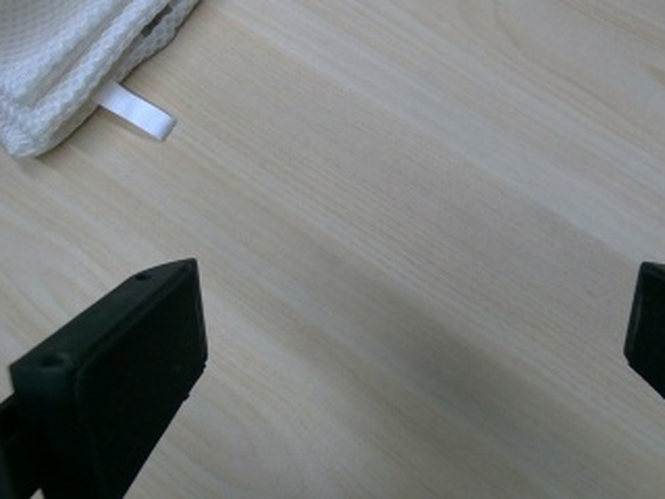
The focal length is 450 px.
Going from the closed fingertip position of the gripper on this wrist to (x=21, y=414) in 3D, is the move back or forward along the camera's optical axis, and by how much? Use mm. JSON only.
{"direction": "back", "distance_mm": 50}

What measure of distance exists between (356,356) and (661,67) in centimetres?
16.0

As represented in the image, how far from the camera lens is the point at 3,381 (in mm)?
177

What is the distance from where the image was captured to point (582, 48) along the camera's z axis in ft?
0.548

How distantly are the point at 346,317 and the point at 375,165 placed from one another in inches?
2.28

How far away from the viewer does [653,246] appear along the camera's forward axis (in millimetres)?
150

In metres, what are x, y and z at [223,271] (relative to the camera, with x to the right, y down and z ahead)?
(-0.040, 0.008, 0.172)

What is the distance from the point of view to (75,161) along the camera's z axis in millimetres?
191

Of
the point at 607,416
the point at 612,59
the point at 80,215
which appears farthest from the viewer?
the point at 80,215

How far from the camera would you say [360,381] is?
15.7cm

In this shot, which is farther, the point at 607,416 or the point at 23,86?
the point at 23,86

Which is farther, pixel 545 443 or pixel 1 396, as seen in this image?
pixel 1 396

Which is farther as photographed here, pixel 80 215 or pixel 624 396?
pixel 80 215

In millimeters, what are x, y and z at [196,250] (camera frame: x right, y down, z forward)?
(-51, 0, 175)

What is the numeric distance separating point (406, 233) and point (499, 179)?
0.132ft

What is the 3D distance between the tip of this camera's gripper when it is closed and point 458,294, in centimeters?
5.3

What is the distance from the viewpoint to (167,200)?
7.12 inches

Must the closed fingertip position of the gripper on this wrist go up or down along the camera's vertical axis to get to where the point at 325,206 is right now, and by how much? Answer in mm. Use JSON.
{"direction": "up", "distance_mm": 22}

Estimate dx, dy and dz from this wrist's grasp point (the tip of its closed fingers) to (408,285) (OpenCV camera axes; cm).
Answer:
(0.8, 0.7, 4.9)

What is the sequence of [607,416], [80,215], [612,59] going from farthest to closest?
1. [80,215]
2. [612,59]
3. [607,416]

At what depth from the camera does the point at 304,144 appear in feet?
0.580

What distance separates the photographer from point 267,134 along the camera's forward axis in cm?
18.0

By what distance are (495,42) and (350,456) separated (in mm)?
164

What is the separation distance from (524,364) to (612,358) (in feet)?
0.098

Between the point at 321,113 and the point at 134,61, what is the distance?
3.16 inches

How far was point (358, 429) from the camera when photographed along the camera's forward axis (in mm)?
154

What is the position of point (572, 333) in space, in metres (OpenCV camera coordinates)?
(0.083, 0.029, 0.149)
